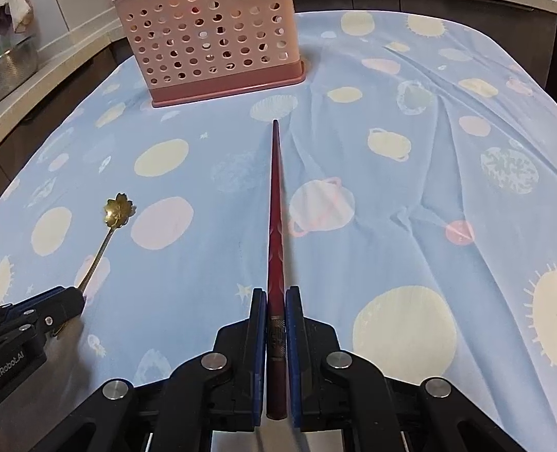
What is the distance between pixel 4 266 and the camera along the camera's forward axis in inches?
8.74

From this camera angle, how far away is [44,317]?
0.442 feet

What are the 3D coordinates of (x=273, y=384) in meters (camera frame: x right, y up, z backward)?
(-0.002, -0.054, -0.100)

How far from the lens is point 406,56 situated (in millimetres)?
337

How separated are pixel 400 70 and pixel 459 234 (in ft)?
0.760

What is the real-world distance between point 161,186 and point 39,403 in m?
0.190

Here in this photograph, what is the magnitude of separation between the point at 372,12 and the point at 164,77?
0.336m

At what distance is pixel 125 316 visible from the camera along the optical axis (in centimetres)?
17.2

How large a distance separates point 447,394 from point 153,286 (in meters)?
0.169

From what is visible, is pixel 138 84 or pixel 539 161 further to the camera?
pixel 138 84

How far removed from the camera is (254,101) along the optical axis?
1.015ft

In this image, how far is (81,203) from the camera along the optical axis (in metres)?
0.253

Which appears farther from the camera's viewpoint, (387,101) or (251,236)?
(387,101)

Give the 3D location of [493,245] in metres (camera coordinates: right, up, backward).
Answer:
(0.127, -0.012, -0.159)

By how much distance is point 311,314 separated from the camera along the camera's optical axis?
0.157 m

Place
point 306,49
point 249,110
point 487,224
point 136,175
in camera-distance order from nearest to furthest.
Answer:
point 487,224
point 136,175
point 249,110
point 306,49

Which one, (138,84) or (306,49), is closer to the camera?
(306,49)

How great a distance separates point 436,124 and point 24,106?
0.732 meters

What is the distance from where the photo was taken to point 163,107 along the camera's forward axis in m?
0.346

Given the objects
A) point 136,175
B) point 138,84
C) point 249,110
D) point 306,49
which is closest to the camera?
point 136,175

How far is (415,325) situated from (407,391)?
0.079 meters

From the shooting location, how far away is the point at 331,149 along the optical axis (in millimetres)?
235

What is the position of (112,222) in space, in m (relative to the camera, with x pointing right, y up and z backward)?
(-0.128, 0.002, -0.225)
